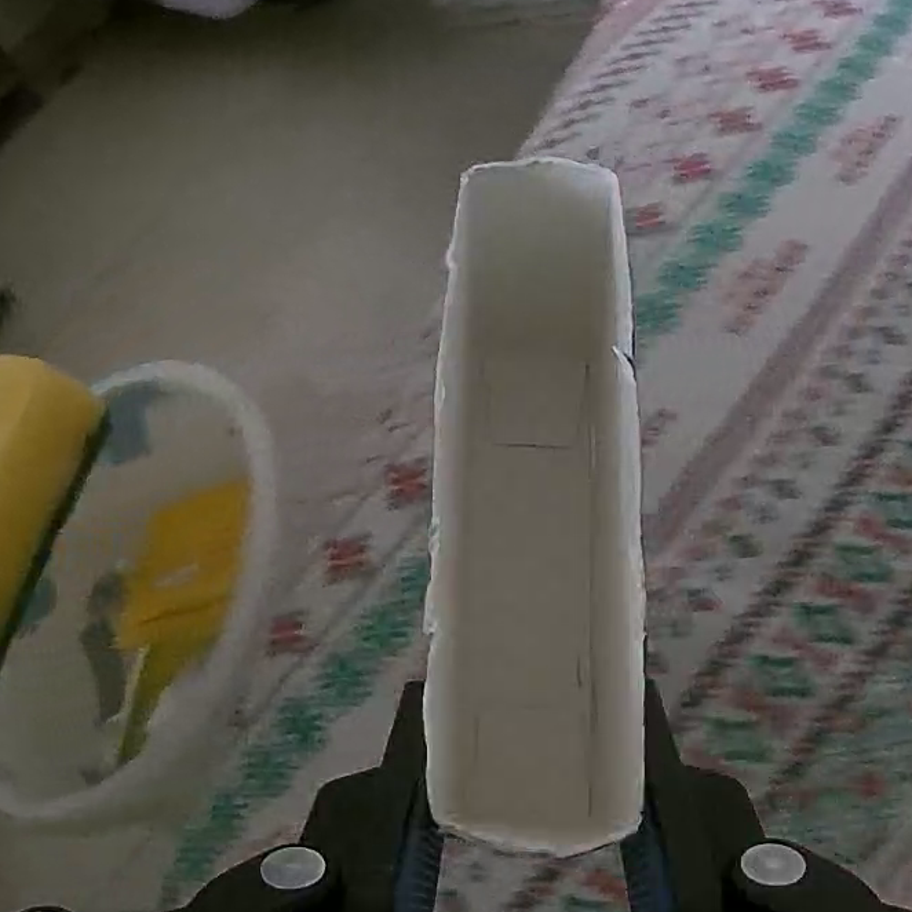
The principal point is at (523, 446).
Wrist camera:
Taking the camera as the origin, where is the yellow sponge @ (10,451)? Express it as x, y, z in centimeters along x right, y down, z forward.
[-13.8, -1.0, 19.6]
